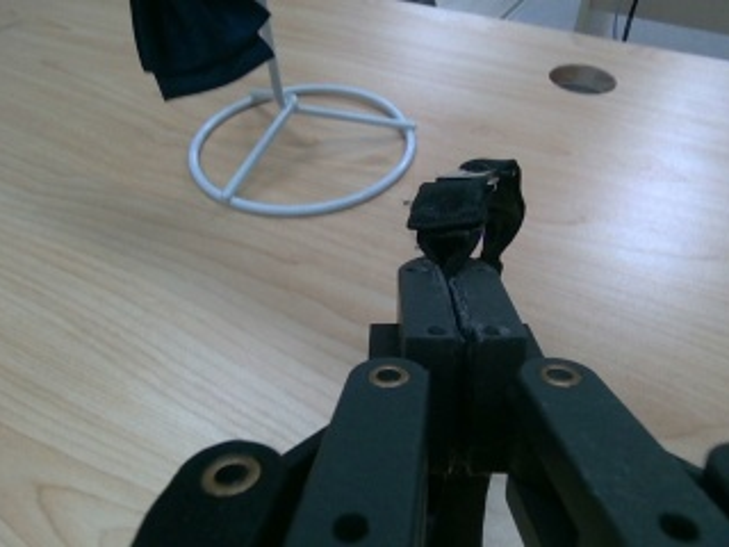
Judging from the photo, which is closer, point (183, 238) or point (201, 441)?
point (201, 441)

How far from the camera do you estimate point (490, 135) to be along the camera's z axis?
1.023 feet

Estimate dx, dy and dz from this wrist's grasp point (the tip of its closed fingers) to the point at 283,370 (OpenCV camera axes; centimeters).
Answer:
(-5.0, 3.3, 9.1)

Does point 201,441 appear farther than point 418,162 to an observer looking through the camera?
No

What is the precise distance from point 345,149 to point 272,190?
5.6cm

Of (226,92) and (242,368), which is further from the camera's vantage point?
(226,92)

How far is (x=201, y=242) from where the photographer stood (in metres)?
0.256

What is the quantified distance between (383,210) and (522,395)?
203 mm

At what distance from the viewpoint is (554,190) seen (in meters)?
0.271

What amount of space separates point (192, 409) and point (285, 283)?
0.068 meters

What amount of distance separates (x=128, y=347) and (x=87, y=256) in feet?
0.219

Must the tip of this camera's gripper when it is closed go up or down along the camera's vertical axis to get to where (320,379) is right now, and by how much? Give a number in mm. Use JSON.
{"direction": "down", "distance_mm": 36}

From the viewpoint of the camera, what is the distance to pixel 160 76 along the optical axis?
18.8 cm

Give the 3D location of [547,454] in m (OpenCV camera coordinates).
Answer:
(0.023, 0.023, 0.061)

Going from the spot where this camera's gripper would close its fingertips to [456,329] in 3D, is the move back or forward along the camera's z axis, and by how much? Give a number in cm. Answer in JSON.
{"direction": "back", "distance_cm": 2.7}

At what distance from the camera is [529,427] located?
6.7 centimetres

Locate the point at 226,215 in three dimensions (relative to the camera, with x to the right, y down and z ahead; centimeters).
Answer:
(-7.3, -3.1, 27.0)

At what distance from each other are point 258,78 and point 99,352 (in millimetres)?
241

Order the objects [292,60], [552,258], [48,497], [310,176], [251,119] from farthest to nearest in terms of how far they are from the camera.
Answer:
[292,60] > [251,119] > [310,176] > [552,258] > [48,497]

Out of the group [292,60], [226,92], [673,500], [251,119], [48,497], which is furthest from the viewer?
[292,60]

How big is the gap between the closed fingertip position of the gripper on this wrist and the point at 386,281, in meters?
0.121

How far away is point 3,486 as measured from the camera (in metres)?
0.179

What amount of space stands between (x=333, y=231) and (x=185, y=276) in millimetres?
74

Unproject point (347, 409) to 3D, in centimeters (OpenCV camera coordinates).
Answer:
(-0.2, 1.8, 6.5)

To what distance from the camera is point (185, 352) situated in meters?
0.212

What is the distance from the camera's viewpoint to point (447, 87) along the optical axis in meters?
0.357

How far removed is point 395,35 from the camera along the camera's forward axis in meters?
0.421
